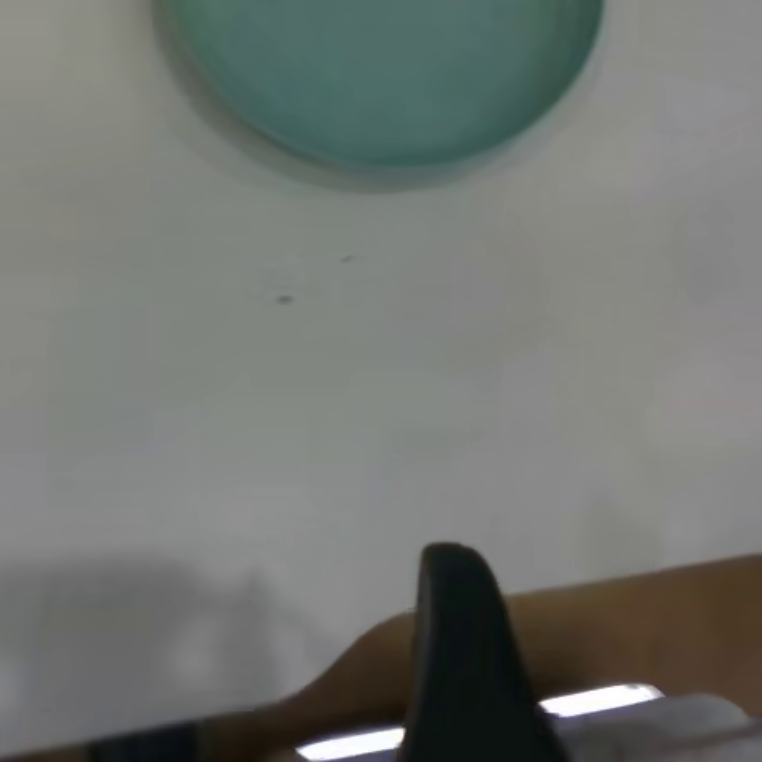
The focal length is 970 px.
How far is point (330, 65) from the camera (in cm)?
42.8
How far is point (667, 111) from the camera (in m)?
0.450
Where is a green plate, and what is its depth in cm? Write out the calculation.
Location: (369, 83)
Opposite edges: (208, 84), (570, 84)
Apparent size = 570 - 208 = 362 px
Physical size: about 15.8 cm
Distance = focal length * physical size / apparent size = 970 * 15.8 / 362 = 42.3 cm
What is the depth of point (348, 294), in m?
0.413
